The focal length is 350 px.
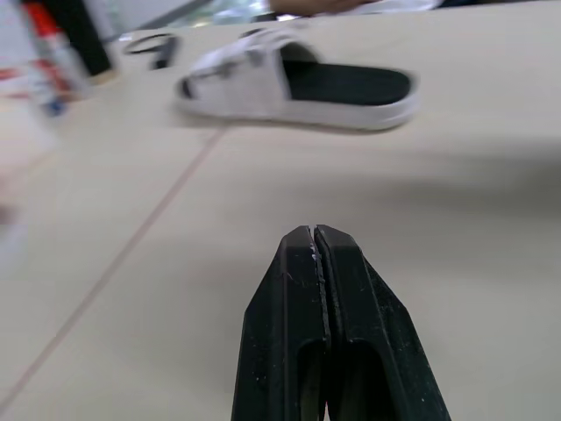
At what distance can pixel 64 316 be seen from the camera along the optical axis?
22.5cm

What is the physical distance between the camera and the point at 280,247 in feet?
0.261

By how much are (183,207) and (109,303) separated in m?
0.092

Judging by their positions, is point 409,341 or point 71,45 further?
point 71,45

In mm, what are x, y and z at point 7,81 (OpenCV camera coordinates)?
(-336, -159, 417)

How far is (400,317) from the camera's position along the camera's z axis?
63 mm

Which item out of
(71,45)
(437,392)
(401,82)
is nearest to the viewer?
(437,392)

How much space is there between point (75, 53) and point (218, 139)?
28.8 cm

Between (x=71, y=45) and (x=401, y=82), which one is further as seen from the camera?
(x=71, y=45)

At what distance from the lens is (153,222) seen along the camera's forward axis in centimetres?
27.7

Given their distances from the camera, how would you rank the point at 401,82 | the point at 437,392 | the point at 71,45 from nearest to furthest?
the point at 437,392, the point at 401,82, the point at 71,45

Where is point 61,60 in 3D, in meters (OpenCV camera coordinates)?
(-0.292, -0.198, 0.450)

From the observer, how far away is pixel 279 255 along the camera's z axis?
7.6 cm

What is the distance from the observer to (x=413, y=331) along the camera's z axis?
0.201ft

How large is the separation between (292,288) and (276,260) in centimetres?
1.1

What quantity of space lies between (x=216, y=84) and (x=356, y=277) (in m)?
0.306

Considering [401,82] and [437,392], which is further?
[401,82]

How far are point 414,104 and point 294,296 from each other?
0.939ft

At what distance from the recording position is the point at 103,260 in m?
0.258

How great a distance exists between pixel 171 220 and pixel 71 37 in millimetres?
358

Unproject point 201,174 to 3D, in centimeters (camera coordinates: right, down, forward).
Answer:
(-7.2, -3.2, 30.9)

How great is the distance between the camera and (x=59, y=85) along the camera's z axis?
18.46 inches

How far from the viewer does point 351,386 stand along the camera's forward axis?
60 millimetres
